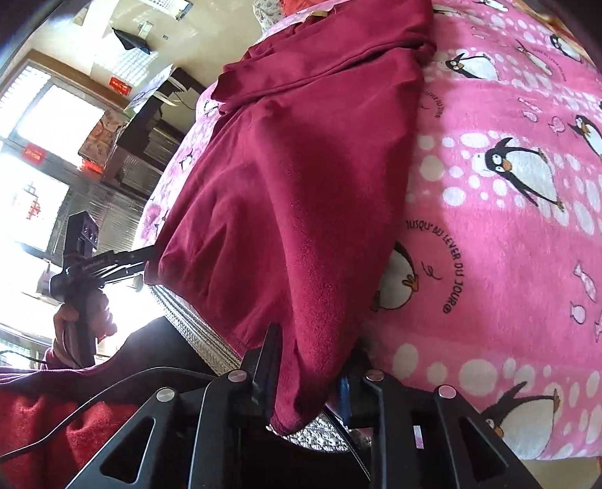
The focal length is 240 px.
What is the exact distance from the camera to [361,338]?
0.371 feet

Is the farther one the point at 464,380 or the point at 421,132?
the point at 421,132

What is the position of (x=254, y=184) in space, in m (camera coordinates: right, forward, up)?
(-0.041, 0.208, 0.054)

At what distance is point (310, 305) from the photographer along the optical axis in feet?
0.322

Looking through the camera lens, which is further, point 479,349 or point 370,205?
point 370,205

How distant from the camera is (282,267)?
0.520ft

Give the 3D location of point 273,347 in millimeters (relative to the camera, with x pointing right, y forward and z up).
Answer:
(-11, 87, -40)

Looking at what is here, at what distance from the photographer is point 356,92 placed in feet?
0.628

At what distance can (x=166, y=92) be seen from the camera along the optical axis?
1.272 metres

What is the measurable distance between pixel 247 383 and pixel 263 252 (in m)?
0.107

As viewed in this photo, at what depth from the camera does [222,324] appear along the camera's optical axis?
0.164m

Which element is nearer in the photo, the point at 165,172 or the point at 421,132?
the point at 421,132

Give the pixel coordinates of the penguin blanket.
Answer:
(511,235)

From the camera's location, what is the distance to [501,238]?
8.8 cm

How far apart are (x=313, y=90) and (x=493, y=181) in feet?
0.697

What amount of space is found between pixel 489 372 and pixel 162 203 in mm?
514

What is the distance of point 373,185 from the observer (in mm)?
122

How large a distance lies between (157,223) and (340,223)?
395 mm
